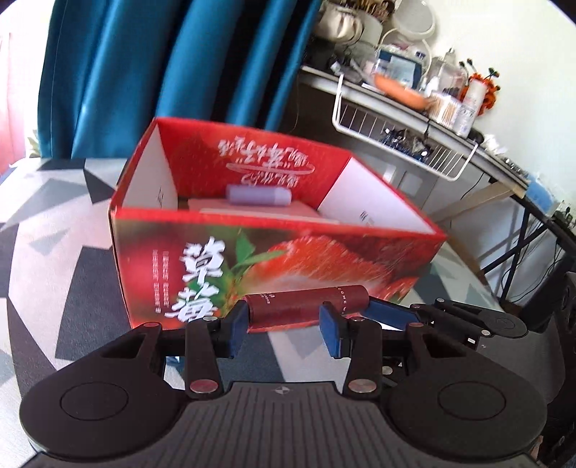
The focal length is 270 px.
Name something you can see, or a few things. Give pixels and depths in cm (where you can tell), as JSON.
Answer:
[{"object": "patterned tabletop", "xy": [54, 252], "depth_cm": 23.1}, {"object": "lavender cylinder", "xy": [257, 196], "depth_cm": 36.4}, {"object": "red strawberry box", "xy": [273, 259], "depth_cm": 19.0}, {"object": "white wire basket", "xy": [403, 143]}, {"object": "pale flat pack", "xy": [251, 212]}, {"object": "maroon tube", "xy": [288, 311], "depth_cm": 15.7}]

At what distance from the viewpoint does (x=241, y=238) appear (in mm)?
170

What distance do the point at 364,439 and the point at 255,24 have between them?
549 mm

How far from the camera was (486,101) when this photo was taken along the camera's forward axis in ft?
2.316

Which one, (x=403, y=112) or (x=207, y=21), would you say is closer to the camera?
(x=207, y=21)

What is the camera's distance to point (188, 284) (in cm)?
18.2

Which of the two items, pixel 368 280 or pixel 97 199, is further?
pixel 97 199

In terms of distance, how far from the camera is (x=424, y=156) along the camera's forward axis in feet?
1.993

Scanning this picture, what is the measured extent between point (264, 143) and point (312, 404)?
355mm

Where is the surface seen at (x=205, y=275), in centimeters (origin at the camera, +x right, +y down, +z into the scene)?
(-5.4, 2.3, 18.1)

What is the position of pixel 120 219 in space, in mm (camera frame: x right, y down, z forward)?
(-94, -14, 135)

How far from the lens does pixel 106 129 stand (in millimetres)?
387

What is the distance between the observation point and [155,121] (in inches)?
11.32

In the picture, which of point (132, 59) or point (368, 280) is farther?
point (132, 59)

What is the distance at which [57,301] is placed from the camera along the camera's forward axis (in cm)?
19.1

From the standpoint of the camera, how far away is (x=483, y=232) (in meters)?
1.194

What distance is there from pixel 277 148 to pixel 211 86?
18.8cm

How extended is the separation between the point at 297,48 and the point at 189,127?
29.5 cm
